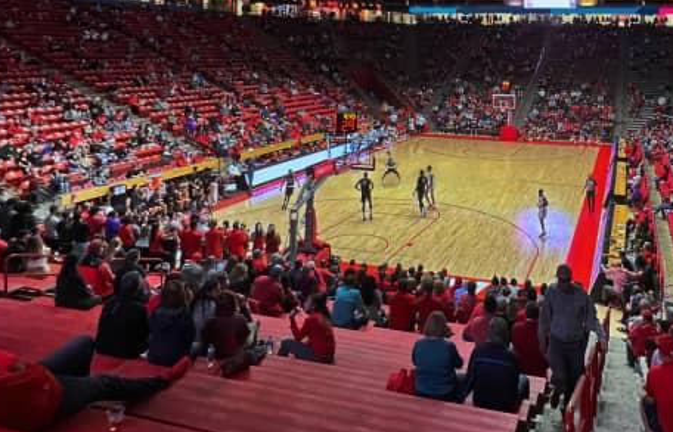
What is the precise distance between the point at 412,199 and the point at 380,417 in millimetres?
18294

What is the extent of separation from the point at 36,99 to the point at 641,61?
35048mm

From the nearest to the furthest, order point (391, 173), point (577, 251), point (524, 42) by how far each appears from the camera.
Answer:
point (577, 251), point (391, 173), point (524, 42)

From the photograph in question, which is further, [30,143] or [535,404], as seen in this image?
[30,143]

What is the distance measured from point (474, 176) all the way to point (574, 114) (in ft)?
49.8

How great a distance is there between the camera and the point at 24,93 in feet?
73.4

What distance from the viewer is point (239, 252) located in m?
12.9

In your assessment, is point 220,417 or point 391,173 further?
point 391,173

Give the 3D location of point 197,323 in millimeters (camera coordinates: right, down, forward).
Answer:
(-1046, 814, 5440)

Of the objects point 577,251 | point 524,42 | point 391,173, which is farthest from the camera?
point 524,42

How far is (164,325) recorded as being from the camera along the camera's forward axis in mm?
4862

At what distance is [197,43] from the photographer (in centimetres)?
3576

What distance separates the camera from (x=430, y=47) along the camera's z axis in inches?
1950

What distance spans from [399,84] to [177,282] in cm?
4235

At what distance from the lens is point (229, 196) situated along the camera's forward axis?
22.1 metres

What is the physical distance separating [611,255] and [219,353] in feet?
39.4

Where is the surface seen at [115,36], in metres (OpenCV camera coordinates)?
(-9.52, -7.83, 31.09)

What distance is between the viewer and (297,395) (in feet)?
14.6

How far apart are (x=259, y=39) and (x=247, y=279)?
34.6 meters

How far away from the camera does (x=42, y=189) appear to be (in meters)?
17.3

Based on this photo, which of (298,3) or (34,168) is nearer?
(34,168)

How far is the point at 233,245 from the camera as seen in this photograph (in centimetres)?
1299

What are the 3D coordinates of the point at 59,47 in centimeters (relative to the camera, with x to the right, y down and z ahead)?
(-1035, -635, 2712)
